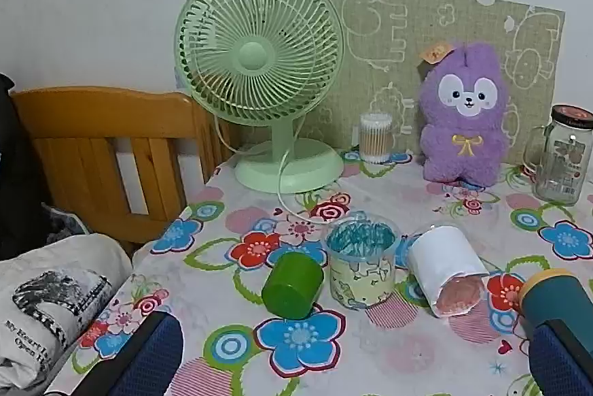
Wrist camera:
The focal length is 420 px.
Operator: Tell me how wide the green cup near (x=293, y=284) is.
Robot: 0.051 meters
Operator: The purple plush toy near (x=463, y=94) or the green cup near (x=293, y=284), which one's closer?
Robot: the green cup
Operator: Estimate the real-world distance between the purple plush toy near (x=463, y=94) and the green desk fan near (x=259, y=39).
Robot: 0.317 meters
Operator: I'd like to know which is nearer the camera: the green desk fan near (x=259, y=39) or the small container near (x=569, y=137).
Robot: the green desk fan
